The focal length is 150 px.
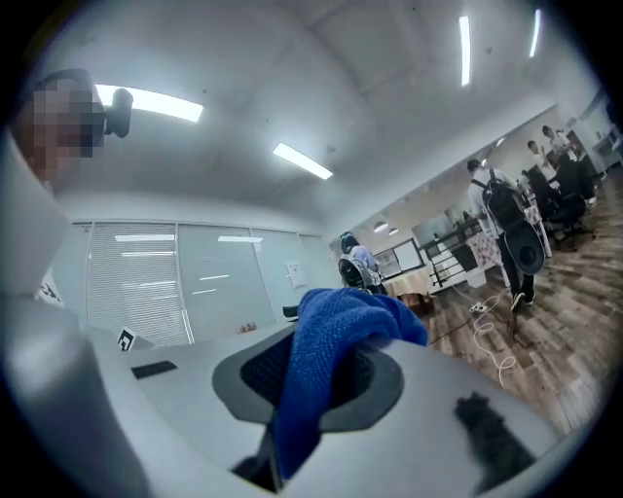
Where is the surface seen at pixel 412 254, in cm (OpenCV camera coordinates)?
(146.6, 6.2, 193.7)

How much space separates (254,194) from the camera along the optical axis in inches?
106.76

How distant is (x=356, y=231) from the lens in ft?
11.543

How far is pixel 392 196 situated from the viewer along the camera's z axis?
9.118ft

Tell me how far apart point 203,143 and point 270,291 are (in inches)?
100.84

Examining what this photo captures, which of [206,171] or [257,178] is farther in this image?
[257,178]

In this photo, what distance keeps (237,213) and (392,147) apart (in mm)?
3546

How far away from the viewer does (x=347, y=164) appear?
3.128 m

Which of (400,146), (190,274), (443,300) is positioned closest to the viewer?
(190,274)

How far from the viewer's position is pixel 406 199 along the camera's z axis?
2.819 meters

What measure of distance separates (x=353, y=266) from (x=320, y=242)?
7.424 ft

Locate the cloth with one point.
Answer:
(337, 360)

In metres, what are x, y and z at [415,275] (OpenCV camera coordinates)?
(1.432, 0.362, 1.809)

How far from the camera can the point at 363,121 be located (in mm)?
2282

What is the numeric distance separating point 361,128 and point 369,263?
9.261 ft

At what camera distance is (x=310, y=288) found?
266.4 centimetres

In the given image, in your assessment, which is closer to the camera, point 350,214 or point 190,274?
point 190,274

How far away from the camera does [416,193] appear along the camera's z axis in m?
2.630
